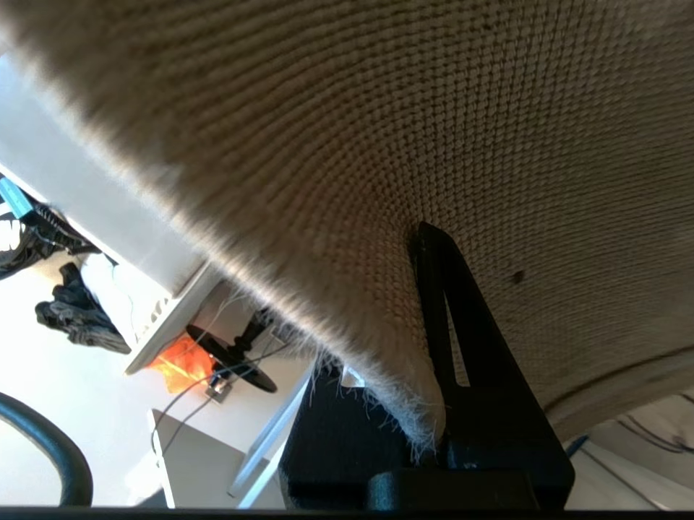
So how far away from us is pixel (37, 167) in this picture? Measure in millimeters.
That's 1232 millimeters.
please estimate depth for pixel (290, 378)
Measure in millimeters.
The camera is 2019 millimeters from pixel (290, 378).
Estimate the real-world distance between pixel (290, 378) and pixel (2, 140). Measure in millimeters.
I'd say 1309 millimeters.
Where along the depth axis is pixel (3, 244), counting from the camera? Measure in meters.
1.66 meters or so.
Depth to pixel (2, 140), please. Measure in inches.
That's 48 inches.
